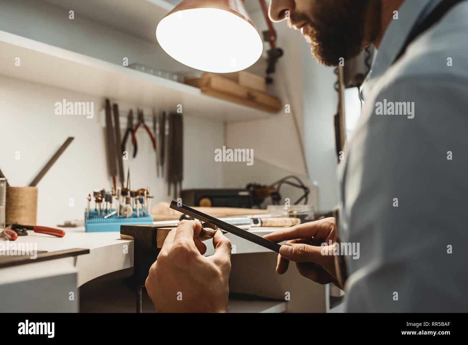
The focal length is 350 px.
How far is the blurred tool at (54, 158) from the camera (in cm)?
132.9
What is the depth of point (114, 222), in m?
1.02
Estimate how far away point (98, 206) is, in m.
1.04
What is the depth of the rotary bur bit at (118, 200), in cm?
108.2
